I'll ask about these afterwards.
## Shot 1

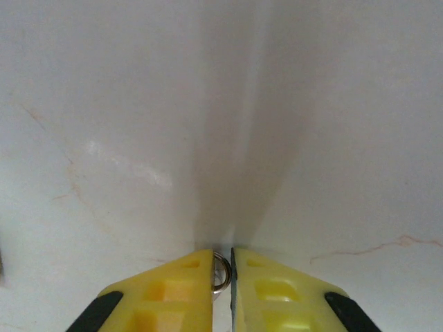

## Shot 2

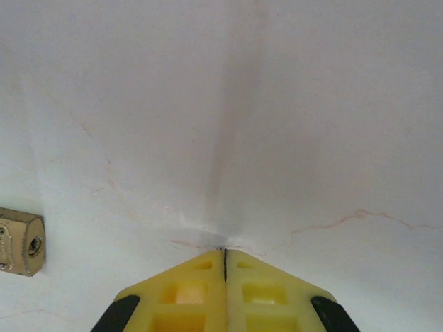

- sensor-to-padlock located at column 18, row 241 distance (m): 0.123
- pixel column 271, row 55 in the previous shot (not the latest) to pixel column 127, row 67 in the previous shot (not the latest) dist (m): 0.038
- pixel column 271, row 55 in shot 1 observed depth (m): 0.067
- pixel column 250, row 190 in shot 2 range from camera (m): 0.116
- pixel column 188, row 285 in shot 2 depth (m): 0.071
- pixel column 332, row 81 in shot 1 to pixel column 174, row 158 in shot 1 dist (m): 0.048
